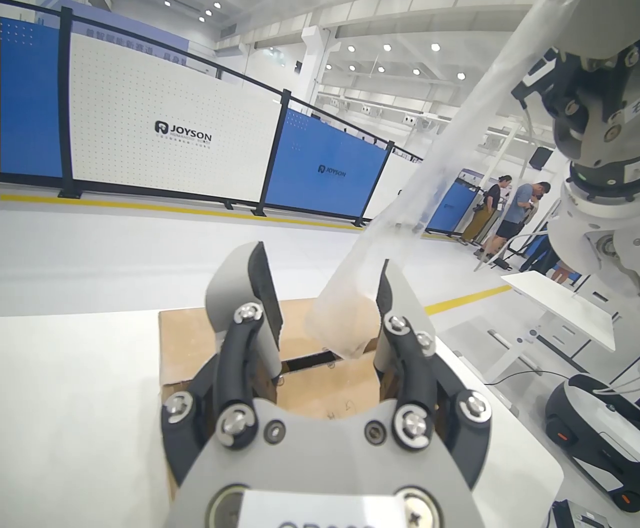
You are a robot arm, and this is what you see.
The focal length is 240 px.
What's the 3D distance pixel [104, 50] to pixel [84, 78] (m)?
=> 0.21 metres.
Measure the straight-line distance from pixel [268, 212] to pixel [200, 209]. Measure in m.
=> 0.74 metres.
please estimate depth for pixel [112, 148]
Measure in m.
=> 1.64 metres.
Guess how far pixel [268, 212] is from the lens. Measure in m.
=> 2.70 metres.
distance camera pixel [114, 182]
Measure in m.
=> 1.78 metres.
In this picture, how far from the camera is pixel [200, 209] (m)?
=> 2.17 metres.
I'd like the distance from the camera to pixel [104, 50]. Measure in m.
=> 1.33 metres.
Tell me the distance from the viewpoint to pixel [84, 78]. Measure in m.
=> 1.35 metres.
